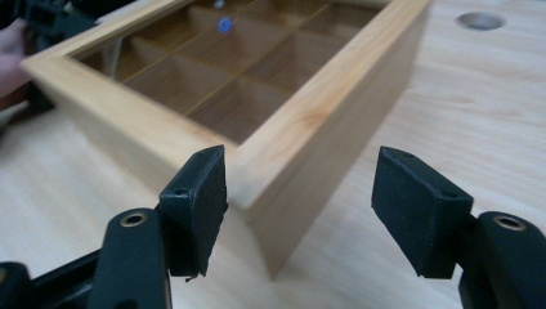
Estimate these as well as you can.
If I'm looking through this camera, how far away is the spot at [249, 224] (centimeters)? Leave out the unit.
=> 10.9
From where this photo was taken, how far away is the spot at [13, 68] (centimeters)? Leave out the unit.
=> 26.4
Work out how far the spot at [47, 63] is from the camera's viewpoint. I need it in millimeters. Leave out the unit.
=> 203
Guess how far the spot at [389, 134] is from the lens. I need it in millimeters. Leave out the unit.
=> 238
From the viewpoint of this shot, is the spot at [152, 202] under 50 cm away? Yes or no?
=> Yes.
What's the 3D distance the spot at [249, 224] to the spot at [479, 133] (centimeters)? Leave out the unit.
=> 22.0
